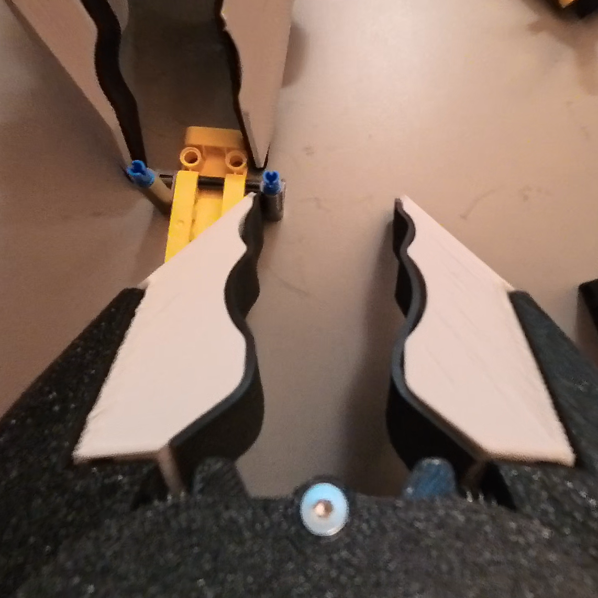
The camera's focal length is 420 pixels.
Comparing the spot at pixel (219,282) with the spot at pixel (332,184), the nearer to the camera is the spot at pixel (219,282).
From the viewpoint of this photo, the spot at pixel (87,407) is 75mm away.
The distance from the camera to the spot at pixel (122,142) is 137mm.
Along the camera's viewing axis, the spot at pixel (529,8) is 161mm out.
